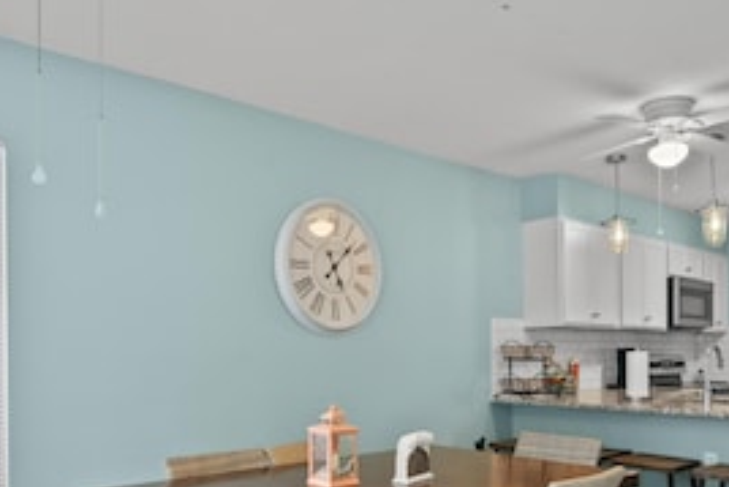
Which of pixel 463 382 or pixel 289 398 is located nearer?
pixel 289 398

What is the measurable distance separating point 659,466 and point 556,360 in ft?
5.09

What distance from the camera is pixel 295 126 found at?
3.99m

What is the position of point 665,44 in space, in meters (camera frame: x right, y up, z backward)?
(1.17, 0.74, -3.05)

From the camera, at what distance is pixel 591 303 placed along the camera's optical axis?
519 centimetres

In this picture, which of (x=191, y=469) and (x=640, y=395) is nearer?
(x=191, y=469)

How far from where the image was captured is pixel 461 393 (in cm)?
470

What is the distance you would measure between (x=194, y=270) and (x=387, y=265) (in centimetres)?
130

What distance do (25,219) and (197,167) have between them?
0.82 m

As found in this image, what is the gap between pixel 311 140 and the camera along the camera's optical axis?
13.3 ft

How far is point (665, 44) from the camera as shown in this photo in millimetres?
3049

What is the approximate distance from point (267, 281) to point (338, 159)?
2.80ft

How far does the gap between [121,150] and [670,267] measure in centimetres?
449

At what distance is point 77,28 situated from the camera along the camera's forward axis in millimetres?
2955

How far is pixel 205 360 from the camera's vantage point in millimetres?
3437

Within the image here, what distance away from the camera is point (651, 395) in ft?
16.5

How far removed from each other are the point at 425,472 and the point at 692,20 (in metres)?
1.91

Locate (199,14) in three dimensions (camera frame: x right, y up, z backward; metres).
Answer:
(-0.59, 0.79, -2.83)

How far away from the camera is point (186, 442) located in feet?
10.9

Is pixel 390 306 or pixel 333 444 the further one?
pixel 390 306

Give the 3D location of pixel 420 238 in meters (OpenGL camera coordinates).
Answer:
(0.34, 0.00, -4.59)

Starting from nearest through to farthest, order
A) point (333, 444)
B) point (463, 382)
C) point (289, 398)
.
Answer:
1. point (333, 444)
2. point (289, 398)
3. point (463, 382)

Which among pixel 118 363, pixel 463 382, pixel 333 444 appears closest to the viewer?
pixel 333 444
